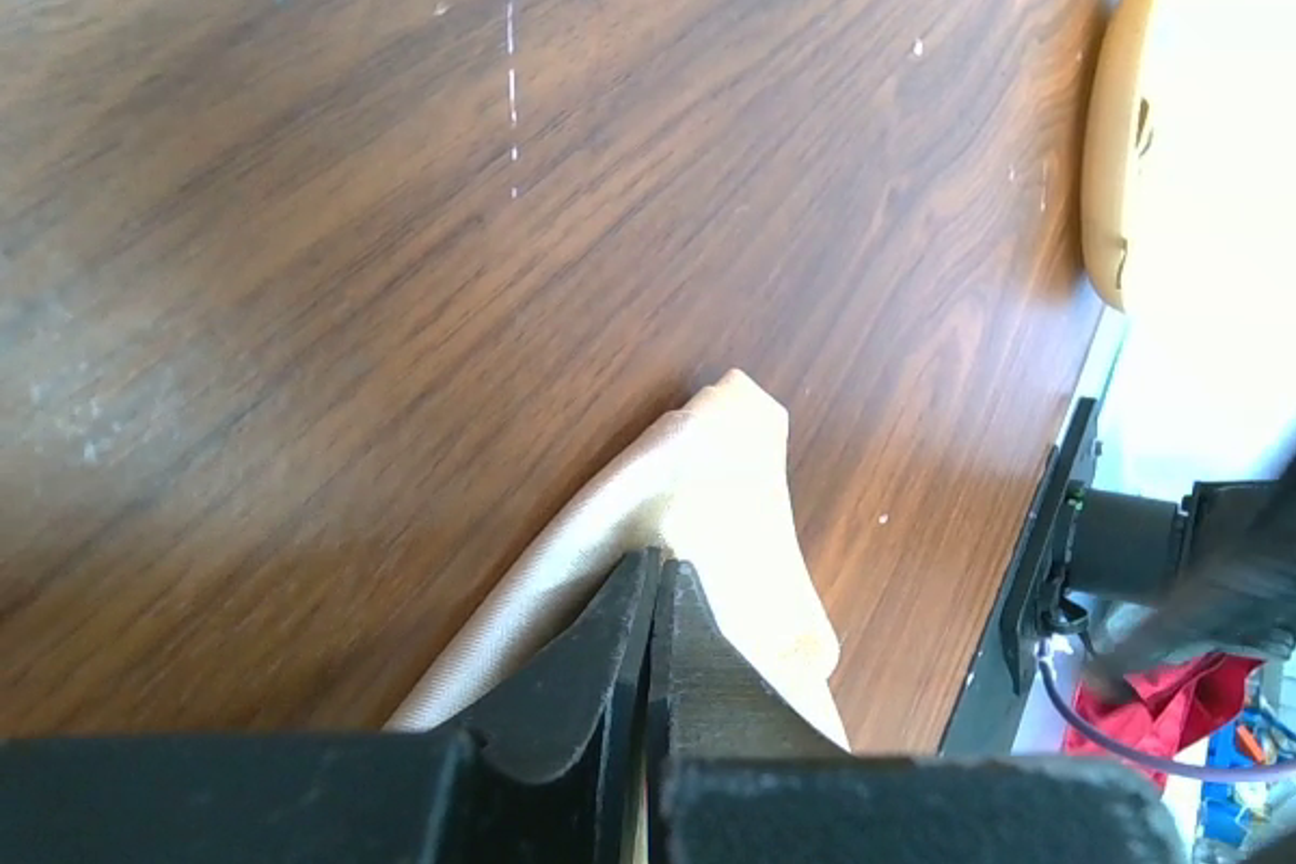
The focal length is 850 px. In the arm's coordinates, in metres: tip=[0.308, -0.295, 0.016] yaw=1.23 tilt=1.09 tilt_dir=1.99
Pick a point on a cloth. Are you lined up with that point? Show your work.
Cloth: at (698, 491)
Where the gripper would land if it went straight down: (616, 562)
Offset right in the picture ≈ 0.014 m
Offset up in the picture ≈ 0.012 m
Picture right, in the arm's axes = (cos(yaw), sin(yaw)) = (cos(1.23), sin(1.23)) = (0.334, 0.942)
Picture up, in the arm's axes = (-sin(yaw), cos(yaw)) = (-0.942, 0.334)
Move = offset right · picture right + offset up · picture up = 0.014 · (0.334, 0.942) + 0.012 · (-0.942, 0.334) = (-0.007, 0.017) m
Goal = tip + move = (0.308, -0.295) + (-0.007, 0.017) = (0.301, -0.278) m
Distance to move = √((-0.007)² + 0.017²) = 0.018 m
Lined up (within 0.02 m)? 0.018 < 0.02, so yes
